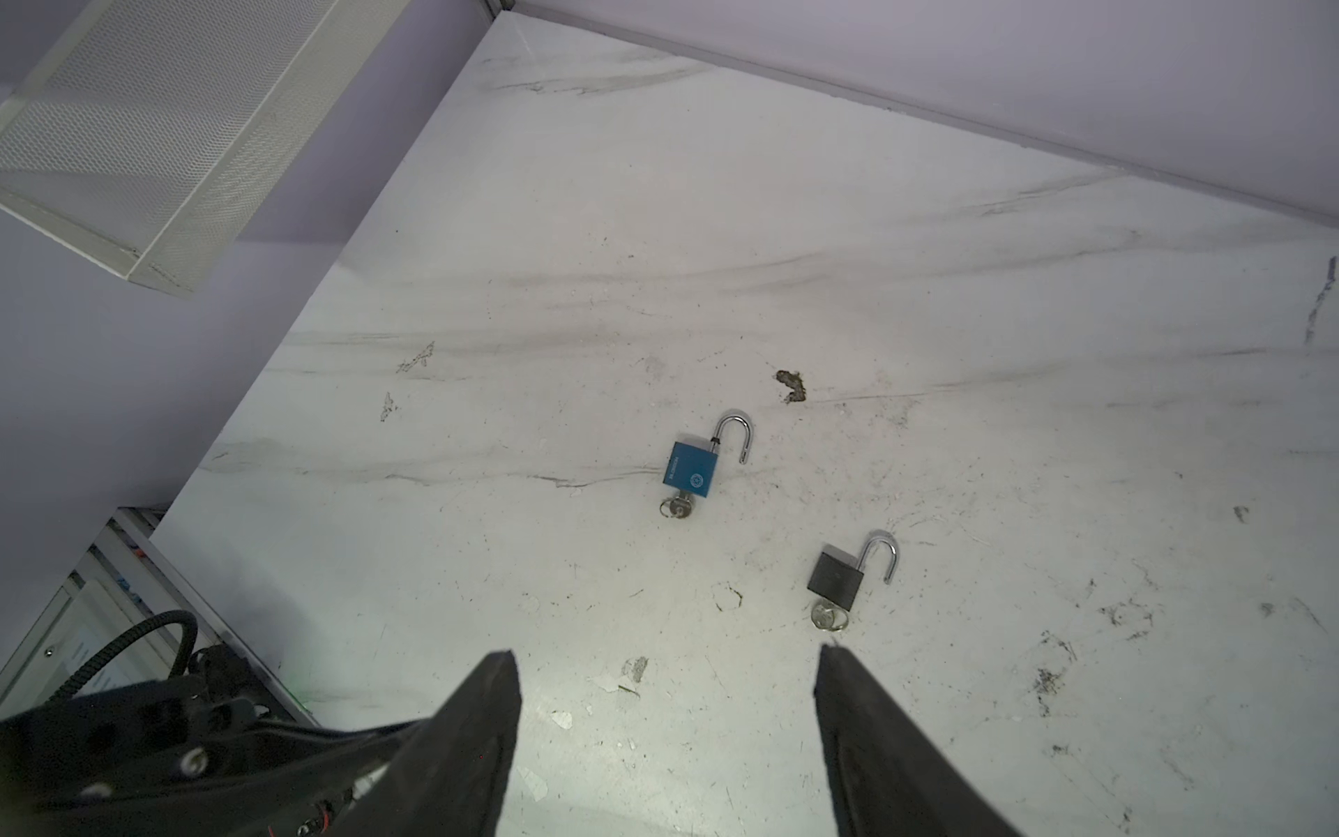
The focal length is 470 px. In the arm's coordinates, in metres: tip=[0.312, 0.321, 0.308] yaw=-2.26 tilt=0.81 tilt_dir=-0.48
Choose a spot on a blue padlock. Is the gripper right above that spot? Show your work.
Blue padlock: pixel (691, 471)
Going straight down, the gripper lands at: (738, 598)
Offset right in the image ≈ -0.032 m
Offset up in the image ≈ 0.091 m
Image right, in the arm's axes = (cos(yaw), sin(yaw)) = (cos(-2.26), sin(-2.26)) = (-0.636, -0.772)
Image up, in the arm's axes = (-sin(yaw), cos(yaw)) = (0.772, -0.636)
Move = offset right × image right + offset up × image up = -0.032 × (-0.636, -0.772) + 0.091 × (0.772, -0.636) = (0.091, -0.033) m
Target = tip + move = (0.312, 0.321) + (0.091, -0.033) = (0.403, 0.288) m
Length of the move = √(0.091² + (-0.033)²) = 0.097 m
Lined up (within 0.02 m)? 0.097 ≥ 0.02, so no
